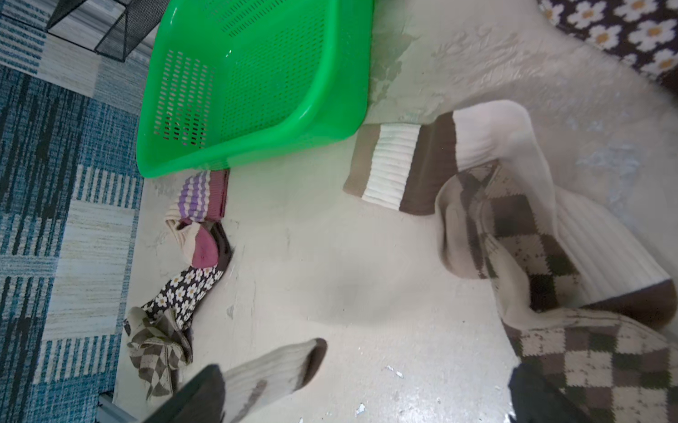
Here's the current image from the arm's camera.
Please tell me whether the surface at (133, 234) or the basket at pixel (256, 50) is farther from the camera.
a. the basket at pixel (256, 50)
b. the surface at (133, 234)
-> b. the surface at (133, 234)
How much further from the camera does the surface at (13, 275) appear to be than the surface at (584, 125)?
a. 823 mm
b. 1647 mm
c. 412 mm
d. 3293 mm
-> c. 412 mm
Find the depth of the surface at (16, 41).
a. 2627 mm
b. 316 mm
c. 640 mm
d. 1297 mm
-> c. 640 mm
